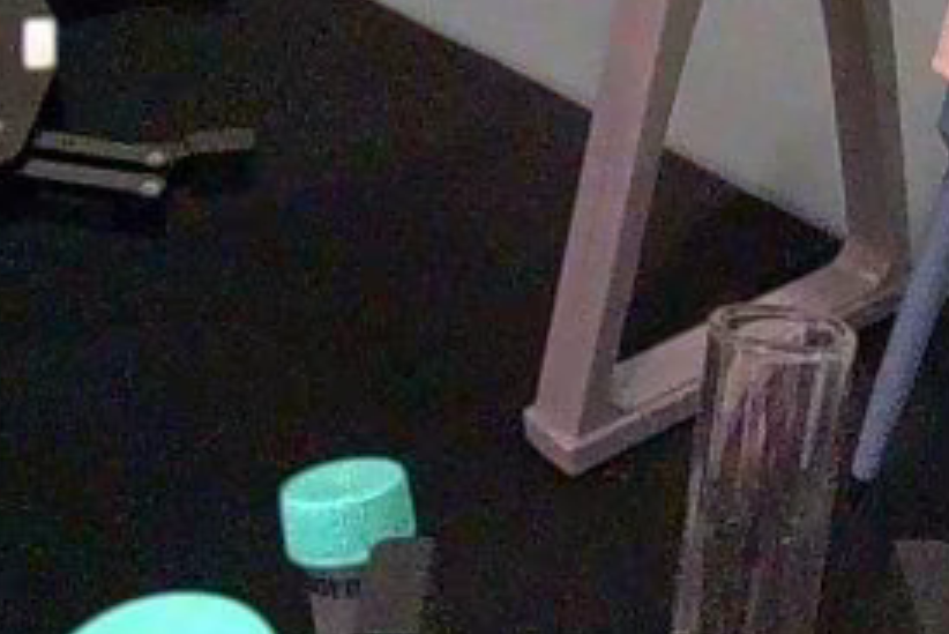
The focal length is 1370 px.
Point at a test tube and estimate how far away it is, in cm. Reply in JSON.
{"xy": [774, 382], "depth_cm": 15.3}
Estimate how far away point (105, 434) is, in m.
0.436
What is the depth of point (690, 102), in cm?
60.8
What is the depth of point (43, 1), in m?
0.391
